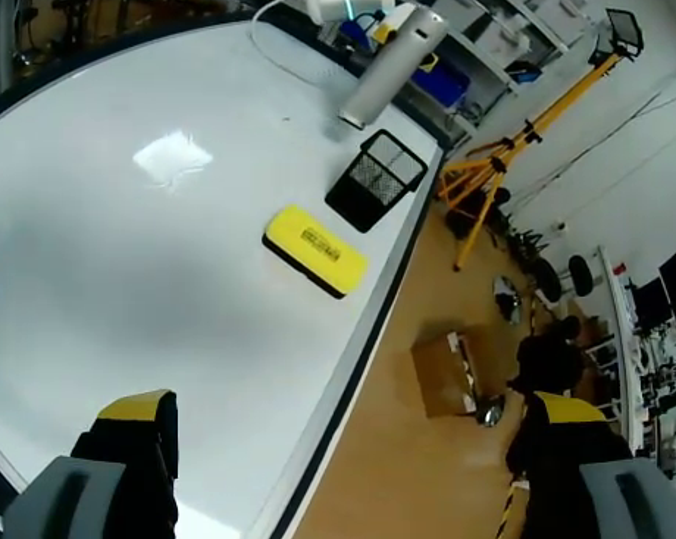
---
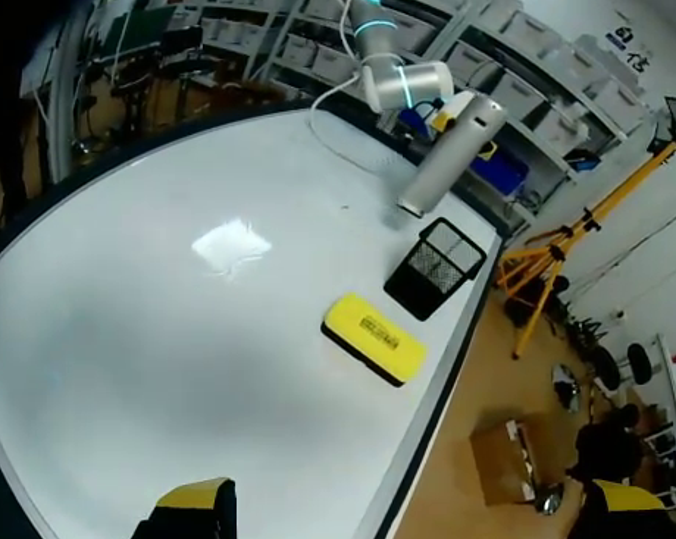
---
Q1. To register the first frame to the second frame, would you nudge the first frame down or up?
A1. down

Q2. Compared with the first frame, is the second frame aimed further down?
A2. no

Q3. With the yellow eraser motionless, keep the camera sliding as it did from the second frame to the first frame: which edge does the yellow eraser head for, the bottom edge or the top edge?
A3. the top edge

